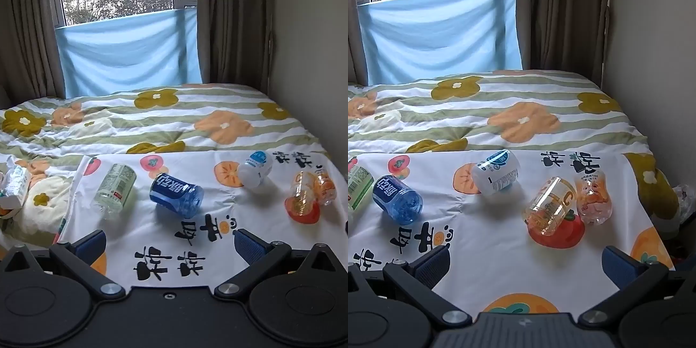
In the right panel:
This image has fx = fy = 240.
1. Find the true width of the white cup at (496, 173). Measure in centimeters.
I'd say 6.1 cm.
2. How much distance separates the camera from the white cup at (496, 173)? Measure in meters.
About 0.407 m from the camera.
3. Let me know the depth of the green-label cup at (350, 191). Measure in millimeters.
The green-label cup at (350, 191) sits about 374 mm away.
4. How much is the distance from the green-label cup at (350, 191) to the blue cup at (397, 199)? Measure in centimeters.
About 13.2 cm.
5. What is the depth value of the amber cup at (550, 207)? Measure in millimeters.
355 mm from the camera.
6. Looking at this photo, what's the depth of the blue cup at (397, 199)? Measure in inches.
I'd estimate 13.9 in.
